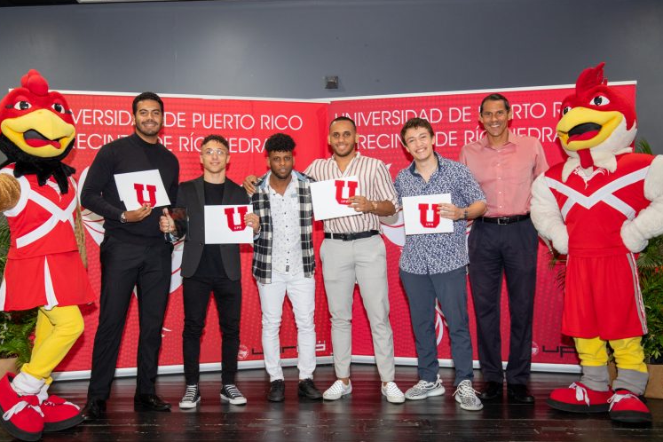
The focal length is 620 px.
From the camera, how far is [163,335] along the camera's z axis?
499cm

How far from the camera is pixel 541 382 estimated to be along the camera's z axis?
480cm

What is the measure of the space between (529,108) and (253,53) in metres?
3.15

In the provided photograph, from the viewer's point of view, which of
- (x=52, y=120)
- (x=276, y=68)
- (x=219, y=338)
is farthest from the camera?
(x=276, y=68)

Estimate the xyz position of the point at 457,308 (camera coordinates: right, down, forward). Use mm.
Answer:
(801, 560, 4023)

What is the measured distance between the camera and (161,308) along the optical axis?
13.0ft

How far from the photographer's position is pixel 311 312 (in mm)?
4184

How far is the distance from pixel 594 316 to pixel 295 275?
6.00ft

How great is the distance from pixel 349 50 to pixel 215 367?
3795 millimetres

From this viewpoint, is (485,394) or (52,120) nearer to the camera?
(52,120)

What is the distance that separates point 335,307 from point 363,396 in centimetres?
66

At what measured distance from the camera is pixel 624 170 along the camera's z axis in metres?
3.80

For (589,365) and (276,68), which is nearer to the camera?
(589,365)

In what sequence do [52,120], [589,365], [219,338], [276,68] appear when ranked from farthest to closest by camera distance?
[276,68] → [219,338] → [589,365] → [52,120]

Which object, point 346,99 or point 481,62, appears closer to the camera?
point 346,99

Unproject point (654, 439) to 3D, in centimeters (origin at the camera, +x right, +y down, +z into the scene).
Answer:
(172, 117, 343)

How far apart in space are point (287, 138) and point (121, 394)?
2197 mm

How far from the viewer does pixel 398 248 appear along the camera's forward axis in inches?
208

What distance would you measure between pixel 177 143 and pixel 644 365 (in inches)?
145

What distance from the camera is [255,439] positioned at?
3306 mm

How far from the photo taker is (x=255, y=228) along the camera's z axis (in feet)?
13.2

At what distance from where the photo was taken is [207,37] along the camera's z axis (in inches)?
271

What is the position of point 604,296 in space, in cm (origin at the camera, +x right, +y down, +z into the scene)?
(159, 45, 374)
